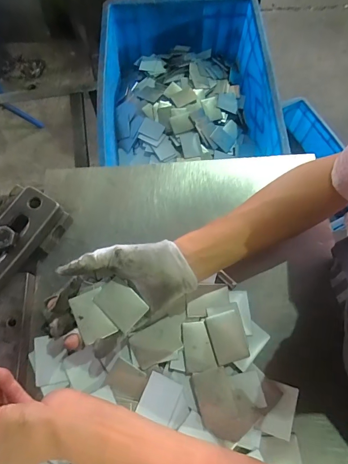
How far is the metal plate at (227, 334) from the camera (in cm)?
35.4
